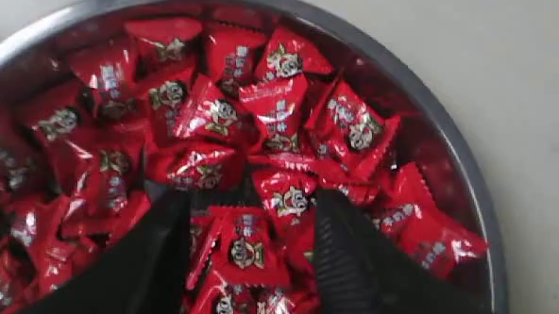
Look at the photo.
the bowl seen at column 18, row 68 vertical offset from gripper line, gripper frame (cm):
up 2.0
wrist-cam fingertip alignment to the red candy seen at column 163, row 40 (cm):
left 3.5 and up 2.9
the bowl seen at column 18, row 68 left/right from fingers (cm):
left 9.0
